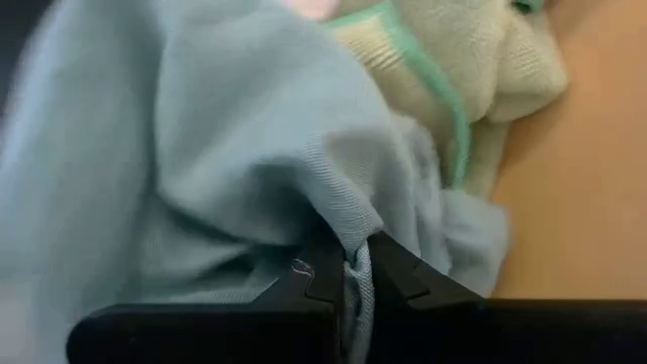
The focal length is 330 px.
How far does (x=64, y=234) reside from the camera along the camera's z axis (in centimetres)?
10.2

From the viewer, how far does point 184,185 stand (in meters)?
0.10

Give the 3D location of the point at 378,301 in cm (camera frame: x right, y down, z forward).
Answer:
(1.3, 2.7, 7.5)

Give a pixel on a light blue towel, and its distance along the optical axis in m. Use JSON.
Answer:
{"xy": [183, 172], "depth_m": 0.106}

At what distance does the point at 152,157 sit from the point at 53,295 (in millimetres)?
52

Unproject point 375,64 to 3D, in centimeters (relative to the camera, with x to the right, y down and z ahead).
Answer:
(2.0, -4.5, 12.4)

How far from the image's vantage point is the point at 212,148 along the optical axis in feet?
0.34

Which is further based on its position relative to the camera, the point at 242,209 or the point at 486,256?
the point at 486,256

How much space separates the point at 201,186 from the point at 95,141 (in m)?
0.04

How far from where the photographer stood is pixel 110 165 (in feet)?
0.35

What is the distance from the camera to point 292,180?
0.10 metres

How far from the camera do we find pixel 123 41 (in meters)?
0.11

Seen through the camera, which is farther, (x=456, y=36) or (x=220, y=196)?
(x=456, y=36)

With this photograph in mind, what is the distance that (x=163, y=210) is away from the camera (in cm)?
11.4

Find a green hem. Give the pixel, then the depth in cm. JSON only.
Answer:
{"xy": [438, 83], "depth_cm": 12.9}

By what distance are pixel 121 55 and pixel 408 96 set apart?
0.341 ft

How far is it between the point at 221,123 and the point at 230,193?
23 millimetres

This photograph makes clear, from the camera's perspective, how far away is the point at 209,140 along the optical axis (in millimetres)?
106

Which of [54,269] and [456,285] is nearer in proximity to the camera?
[456,285]
